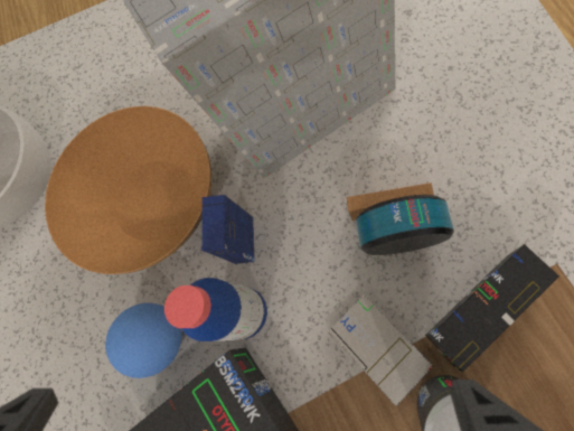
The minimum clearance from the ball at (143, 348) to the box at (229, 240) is 7cm.
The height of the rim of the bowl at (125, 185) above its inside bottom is 6cm.
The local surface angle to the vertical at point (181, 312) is 90°.
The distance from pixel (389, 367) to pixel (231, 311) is 16cm.
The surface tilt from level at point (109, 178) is 41°.
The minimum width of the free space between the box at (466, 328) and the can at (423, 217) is 4cm.
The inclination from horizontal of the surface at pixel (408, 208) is 6°.
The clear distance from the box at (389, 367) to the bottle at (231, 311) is 6cm.
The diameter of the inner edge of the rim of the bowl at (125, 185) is 17cm.
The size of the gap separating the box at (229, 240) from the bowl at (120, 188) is 1cm.
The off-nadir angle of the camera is 19°.
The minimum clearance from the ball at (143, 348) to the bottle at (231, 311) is 3cm.
